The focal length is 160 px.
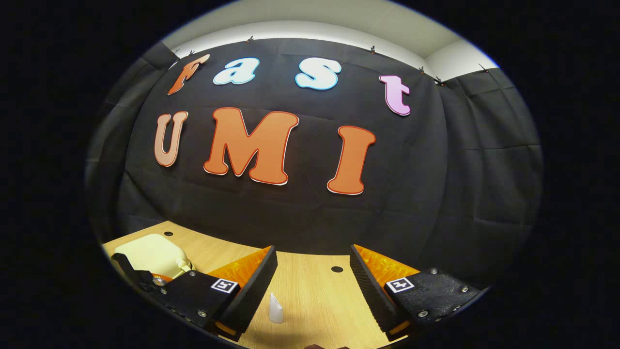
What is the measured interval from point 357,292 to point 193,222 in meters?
0.79

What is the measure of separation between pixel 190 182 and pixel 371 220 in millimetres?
823

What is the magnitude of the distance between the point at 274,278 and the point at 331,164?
53.2cm

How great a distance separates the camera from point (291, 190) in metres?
0.58

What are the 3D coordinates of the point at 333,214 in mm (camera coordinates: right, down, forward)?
(90, 165, 620)

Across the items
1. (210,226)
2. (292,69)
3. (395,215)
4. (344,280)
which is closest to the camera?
(344,280)

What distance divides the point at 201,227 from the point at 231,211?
0.23 metres

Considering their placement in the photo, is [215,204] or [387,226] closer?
[215,204]

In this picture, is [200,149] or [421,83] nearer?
[200,149]

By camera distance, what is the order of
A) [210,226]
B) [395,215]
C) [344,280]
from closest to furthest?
[344,280] < [210,226] < [395,215]

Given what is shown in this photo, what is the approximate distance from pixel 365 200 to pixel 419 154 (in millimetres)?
387

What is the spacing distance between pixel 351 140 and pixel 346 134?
0.04 metres

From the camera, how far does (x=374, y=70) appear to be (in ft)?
1.82

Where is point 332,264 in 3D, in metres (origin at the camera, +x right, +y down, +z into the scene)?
(0.089, 0.429, 0.595)

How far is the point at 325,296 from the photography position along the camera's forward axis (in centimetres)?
37.7

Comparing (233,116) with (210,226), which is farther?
(210,226)

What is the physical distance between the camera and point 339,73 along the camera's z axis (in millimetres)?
548

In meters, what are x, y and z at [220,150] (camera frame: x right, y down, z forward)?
(-0.353, -0.125, 0.517)

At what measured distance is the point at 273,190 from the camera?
1.873 feet

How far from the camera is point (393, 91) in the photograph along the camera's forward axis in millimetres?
578

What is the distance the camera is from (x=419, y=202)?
65.3 cm

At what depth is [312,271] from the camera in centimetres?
53.0

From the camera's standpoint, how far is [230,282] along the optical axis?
0.06 metres
